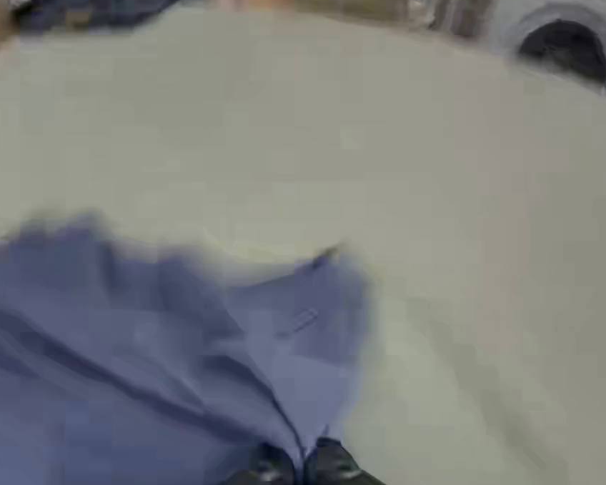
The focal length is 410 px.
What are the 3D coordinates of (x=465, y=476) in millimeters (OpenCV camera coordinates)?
(93, 131, 193)

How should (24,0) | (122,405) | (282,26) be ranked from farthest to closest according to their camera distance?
(24,0), (282,26), (122,405)

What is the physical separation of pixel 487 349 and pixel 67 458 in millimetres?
254

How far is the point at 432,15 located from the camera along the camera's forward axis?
1334 mm

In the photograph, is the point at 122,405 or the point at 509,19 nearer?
the point at 122,405

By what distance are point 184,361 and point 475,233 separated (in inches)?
10.37

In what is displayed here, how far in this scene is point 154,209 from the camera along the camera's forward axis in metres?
0.309

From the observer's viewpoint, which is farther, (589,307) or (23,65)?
(23,65)

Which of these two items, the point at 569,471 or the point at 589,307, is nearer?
the point at 569,471

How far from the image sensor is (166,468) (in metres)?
0.143

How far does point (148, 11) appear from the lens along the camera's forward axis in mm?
645

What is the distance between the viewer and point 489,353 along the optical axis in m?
0.249

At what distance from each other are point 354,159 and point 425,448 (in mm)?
266

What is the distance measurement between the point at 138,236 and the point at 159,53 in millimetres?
385

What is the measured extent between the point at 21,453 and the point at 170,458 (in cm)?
7.1

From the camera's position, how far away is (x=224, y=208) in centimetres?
31.7

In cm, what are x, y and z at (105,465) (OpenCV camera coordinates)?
(-8.2, 9.2, 13.9)

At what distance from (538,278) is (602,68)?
123.8cm

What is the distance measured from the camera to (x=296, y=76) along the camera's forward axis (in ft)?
1.691

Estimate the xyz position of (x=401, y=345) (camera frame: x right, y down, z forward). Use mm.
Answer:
(63, 65, 249)

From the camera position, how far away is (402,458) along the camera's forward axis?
199mm

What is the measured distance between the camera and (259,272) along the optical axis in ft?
0.903

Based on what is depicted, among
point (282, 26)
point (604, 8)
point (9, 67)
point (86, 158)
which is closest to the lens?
point (86, 158)
